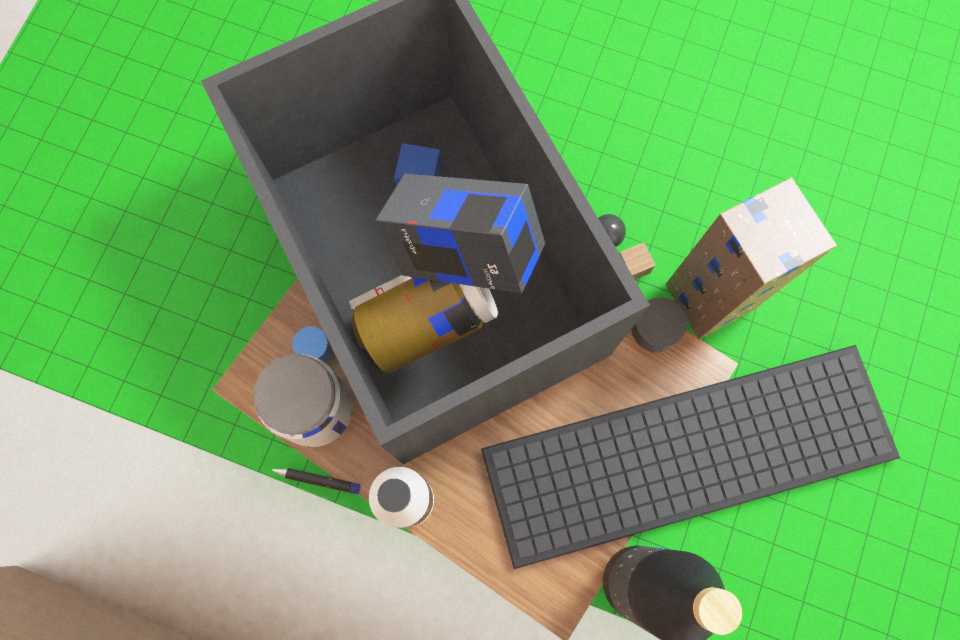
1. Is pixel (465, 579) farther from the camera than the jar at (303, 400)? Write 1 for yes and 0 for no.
1
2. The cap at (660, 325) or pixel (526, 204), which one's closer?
Pixel (526, 204).
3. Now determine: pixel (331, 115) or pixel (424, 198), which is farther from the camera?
Pixel (331, 115).
